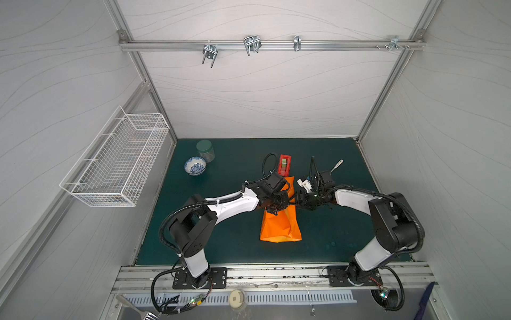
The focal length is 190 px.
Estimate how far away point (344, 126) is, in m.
1.214
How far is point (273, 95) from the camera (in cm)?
102.9
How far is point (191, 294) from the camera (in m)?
0.719
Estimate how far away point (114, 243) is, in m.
0.746
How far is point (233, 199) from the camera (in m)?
0.543
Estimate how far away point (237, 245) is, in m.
0.811
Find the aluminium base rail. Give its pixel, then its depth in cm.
(418, 275), 77.8 cm
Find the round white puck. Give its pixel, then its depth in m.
(236, 296), 0.620 m
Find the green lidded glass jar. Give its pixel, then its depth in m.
(205, 147), 1.055 m
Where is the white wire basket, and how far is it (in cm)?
(114, 169), 70.0 cm
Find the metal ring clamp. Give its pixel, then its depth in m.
(297, 45), 0.805 m
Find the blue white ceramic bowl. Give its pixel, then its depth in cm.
(194, 166), 109.4 cm
